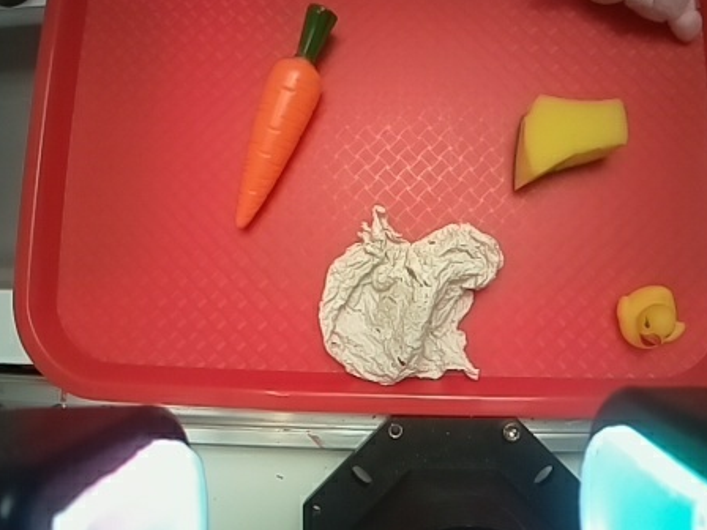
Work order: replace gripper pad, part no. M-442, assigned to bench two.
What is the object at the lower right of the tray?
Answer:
It is a small yellow toy duck.
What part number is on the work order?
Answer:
The part number is M-442.
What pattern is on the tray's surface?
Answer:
a woven crosshatch texture
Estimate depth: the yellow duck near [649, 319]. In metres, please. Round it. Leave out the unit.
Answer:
0.26
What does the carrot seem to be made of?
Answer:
The carrot seems to be made of plastic.
